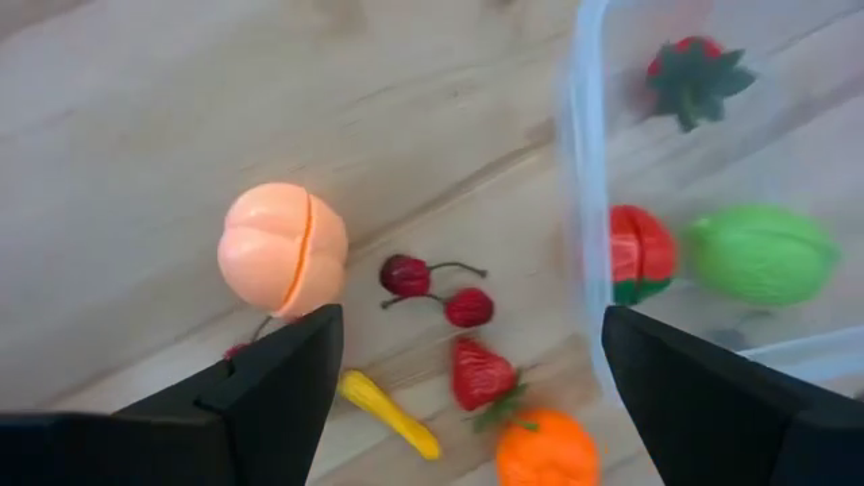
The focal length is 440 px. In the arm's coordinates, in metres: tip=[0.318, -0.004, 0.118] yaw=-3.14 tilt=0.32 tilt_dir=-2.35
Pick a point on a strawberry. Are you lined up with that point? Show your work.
Strawberry: pixel (482, 374)
Where the gripper would land: (411, 262)
Offset right in the picture ~ 0.033 m
Offset up in the picture ~ -0.054 m
Picture right, in the arm's axes = (cos(yaw), sin(yaw)) = (cos(-3.14), sin(-3.14)) = (-1.000, -0.002)
Picture up, in the arm's axes = (-sin(yaw), cos(yaw)) = (0.002, -1.000)
Move = offset right * picture right + offset up * picture up = 0.033 * (-1.000, -0.002) + (-0.054) * (0.002, -1.000) = (-0.033, 0.054) m
Goal = tip + move = (0.318, -0.004) + (-0.033, 0.054) = (0.285, 0.050) m
Length of the move = sqrt((-0.033)**2 + 0.054**2) = 0.063 m
Lined up (within 0.02 m)? 0.063 >= 0.02, so no
